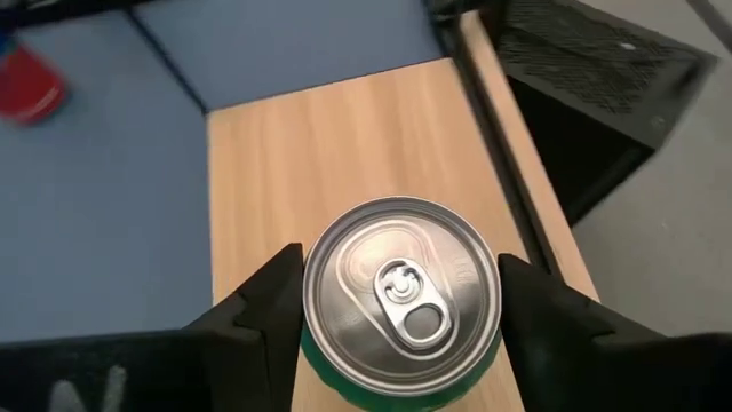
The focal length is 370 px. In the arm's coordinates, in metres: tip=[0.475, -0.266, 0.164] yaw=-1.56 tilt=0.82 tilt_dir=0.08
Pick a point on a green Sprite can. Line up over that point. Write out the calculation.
Green Sprite can: at (403, 287)
Going straight down, the gripper lands at: (404, 269)
Error right in the picture ≈ 0.000 m
Error up in the picture ≈ -0.009 m
Picture right, in the arm's axes = (cos(yaw), sin(yaw)) = (cos(-1.56), sin(-1.56)) = (0.011, -1.000)
Picture up, in the arm's axes = (-sin(yaw), cos(yaw)) = (1.000, 0.011)
Move = error right × picture right + error up × picture up = 0.000 × (0.011, -1.000) + (-0.009) × (1.000, 0.011) = (-0.009, 0.000) m
New position = tip + move = (0.475, -0.266) + (-0.009, 0.000) = (0.466, -0.266) m
Distance to move = √((-0.009)² + 0.000²) = 0.009 m
Lined up to begin with (within 0.02 m)? 0.009 < 0.02, so yes
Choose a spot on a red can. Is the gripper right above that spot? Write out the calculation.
Red can: at (31, 86)
Going straight down, the gripper lands at: (404, 269)
Error right in the picture ≈ -0.336 m
Error up in the picture ≈ 0.218 m
Picture right, in the arm's axes = (cos(yaw), sin(yaw)) = (cos(-1.56), sin(-1.56)) = (0.011, -1.000)
Picture up, in the arm's axes = (-sin(yaw), cos(yaw)) = (1.000, 0.011)
Move = error right × picture right + error up × picture up = -0.336 × (0.011, -1.000) + 0.218 × (1.000, 0.011) = (0.214, 0.338) m
New position = tip + move = (0.475, -0.266) + (0.214, 0.338) = (0.689, 0.072) m
Distance to move = √(0.214² + 0.338²) = 0.400 m
Lined up (within 0.02 m)? 0.400 ≥ 0.02, so no
